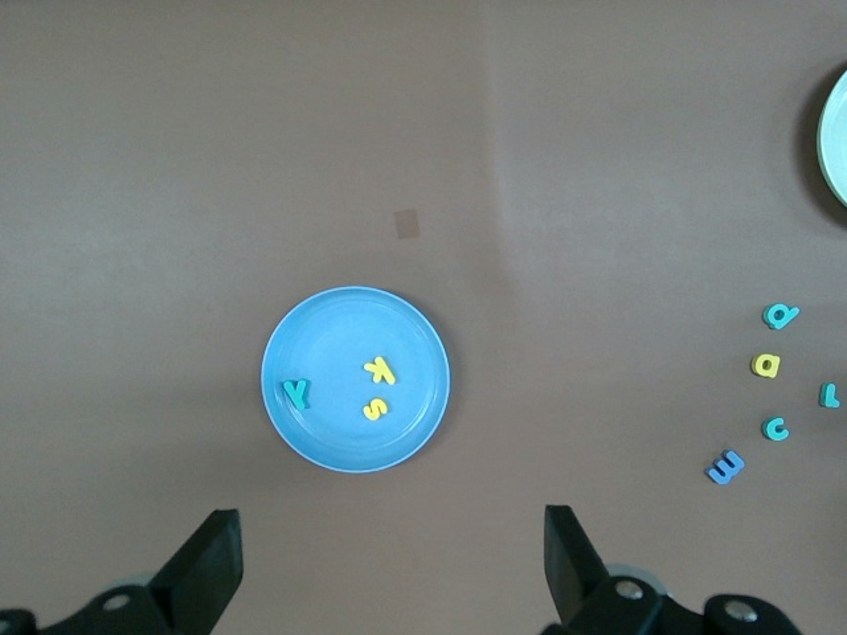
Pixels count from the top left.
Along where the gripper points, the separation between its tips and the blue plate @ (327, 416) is 39 cm.
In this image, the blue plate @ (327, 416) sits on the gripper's left.
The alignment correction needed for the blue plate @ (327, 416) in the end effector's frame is 10 cm to the left and 7 cm down.
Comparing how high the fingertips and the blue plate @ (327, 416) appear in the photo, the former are lower.
